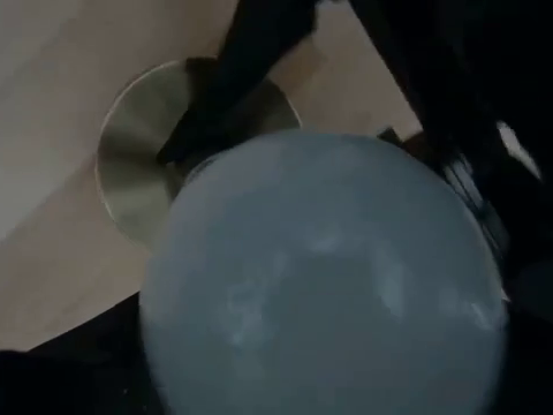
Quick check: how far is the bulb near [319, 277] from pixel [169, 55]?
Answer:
Around 0.143 m.
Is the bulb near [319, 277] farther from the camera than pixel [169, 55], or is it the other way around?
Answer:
Pixel [169, 55].
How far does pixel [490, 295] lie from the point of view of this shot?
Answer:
Around 0.069 m.
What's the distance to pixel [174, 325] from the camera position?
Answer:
Around 0.068 m.
